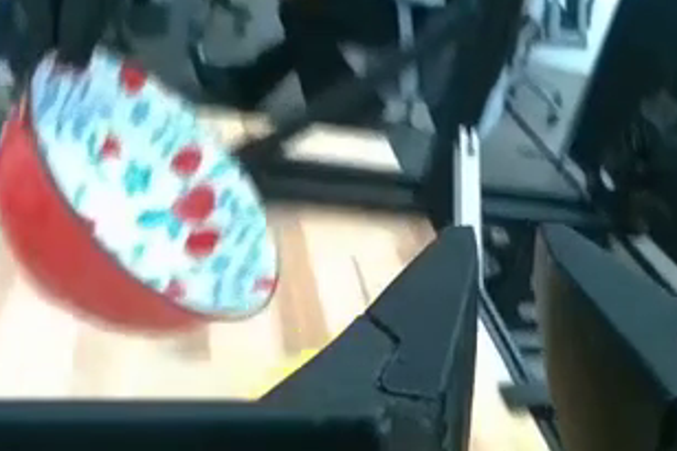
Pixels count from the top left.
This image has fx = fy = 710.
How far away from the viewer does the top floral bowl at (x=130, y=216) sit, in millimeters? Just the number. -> 277
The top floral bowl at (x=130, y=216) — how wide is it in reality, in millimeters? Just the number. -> 108
